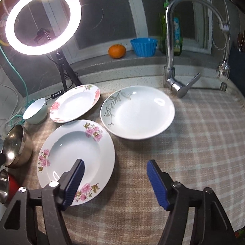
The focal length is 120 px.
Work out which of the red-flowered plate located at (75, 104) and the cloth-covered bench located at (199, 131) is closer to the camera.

cloth-covered bench

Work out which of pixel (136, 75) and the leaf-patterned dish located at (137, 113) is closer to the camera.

leaf-patterned dish located at (137, 113)

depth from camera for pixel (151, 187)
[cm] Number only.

19

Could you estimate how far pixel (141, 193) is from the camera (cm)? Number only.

19

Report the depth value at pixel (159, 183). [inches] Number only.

3

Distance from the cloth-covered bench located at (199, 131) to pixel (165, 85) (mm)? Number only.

182

